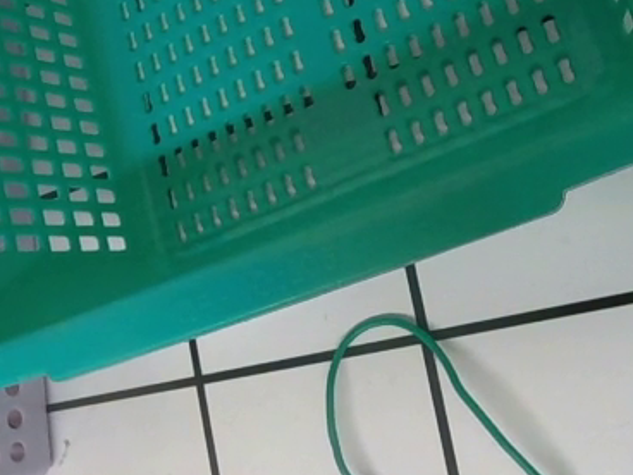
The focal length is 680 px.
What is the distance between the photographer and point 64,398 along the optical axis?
1.027 ft

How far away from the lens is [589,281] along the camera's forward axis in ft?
0.744

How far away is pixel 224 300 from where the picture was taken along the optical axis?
162 millimetres

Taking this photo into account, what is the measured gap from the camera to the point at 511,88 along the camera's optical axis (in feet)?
0.790

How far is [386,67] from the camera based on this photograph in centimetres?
25.8

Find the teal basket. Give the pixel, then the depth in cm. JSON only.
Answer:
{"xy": [267, 67], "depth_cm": 27.9}

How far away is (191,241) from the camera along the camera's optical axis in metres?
0.287

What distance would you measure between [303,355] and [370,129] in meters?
0.090

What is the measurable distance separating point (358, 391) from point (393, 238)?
12.3cm

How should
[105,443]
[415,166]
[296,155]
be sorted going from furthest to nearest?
1. [105,443]
2. [296,155]
3. [415,166]

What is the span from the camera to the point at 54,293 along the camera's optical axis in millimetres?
249

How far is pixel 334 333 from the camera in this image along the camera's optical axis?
0.262 m

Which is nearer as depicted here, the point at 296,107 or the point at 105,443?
the point at 296,107

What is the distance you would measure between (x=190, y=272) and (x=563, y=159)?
8.8 cm

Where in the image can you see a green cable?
(332, 413)

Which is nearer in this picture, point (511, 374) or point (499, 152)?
point (499, 152)

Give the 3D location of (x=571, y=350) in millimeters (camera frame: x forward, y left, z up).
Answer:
(227, -85, -38)

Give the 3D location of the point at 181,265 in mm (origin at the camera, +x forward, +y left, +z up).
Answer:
(285, 57, -12)

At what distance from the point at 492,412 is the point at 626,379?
45 mm
